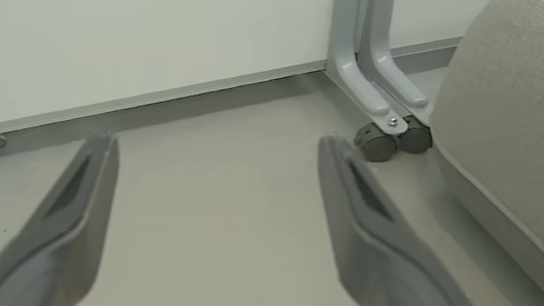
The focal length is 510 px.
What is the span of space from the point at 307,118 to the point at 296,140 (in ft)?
0.204

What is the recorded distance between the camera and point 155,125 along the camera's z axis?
850mm

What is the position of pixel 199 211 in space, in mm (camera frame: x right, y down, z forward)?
(-101, 82, 714)

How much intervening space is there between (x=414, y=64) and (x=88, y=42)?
23.79 inches

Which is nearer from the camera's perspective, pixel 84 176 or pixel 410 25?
pixel 84 176

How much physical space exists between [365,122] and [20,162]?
0.569 meters

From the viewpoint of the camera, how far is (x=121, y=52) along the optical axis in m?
0.723

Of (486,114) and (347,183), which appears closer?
(347,183)

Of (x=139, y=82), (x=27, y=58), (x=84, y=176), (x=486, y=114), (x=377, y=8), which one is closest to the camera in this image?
(x=84, y=176)

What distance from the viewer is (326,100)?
93.0 cm

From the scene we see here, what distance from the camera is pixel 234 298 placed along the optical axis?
0.615m

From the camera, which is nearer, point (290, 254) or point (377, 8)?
point (290, 254)

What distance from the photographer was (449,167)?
0.668 metres

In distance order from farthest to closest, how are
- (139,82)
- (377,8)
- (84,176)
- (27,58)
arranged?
(377,8) → (139,82) → (27,58) → (84,176)

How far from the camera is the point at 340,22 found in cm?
83.9

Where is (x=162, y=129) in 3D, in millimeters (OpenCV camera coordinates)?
(-184, -39, 843)

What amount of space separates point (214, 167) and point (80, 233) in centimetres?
70.1

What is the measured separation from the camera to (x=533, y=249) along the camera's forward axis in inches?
22.42

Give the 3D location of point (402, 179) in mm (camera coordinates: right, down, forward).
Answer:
(194, 38, 789)

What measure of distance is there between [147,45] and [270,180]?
27.5 centimetres

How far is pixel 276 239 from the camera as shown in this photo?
0.687 m

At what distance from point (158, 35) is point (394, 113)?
1.259 ft

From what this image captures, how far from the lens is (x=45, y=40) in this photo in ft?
2.171
